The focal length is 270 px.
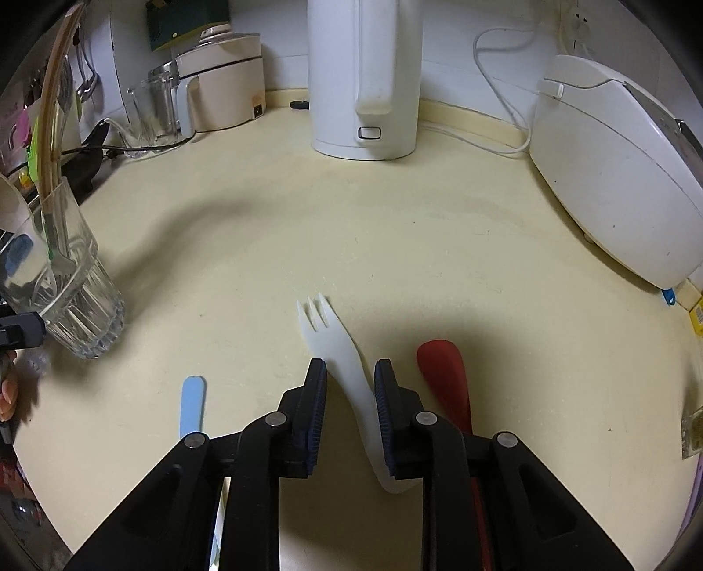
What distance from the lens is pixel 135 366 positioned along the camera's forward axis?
129 millimetres

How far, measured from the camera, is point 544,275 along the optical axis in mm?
177

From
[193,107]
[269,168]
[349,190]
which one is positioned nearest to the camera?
[349,190]

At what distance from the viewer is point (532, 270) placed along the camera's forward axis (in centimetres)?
18.1

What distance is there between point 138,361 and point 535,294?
0.277 meters

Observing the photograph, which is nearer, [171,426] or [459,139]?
[171,426]

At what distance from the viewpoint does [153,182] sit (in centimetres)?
28.4

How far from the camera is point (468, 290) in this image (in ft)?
0.551

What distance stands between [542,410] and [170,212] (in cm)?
35.4

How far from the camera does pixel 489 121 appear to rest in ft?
1.193

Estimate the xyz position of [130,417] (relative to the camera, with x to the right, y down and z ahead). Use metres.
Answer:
(-0.127, 0.069, 0.109)

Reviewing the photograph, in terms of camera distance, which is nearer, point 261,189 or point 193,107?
point 261,189

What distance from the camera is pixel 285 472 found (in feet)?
0.201

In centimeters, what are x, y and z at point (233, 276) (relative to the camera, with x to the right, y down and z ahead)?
(-7.8, -1.6, 17.4)

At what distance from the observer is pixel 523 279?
0.174 m

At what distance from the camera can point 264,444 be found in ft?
0.208

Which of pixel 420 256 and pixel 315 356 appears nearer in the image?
pixel 315 356

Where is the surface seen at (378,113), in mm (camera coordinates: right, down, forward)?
(28, -168, 202)

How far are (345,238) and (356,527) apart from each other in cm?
18.3

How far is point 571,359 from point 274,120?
0.536 meters

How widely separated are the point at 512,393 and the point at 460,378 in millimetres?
35

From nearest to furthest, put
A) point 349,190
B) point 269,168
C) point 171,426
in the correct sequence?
point 171,426
point 349,190
point 269,168

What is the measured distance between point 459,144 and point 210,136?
1.397 ft
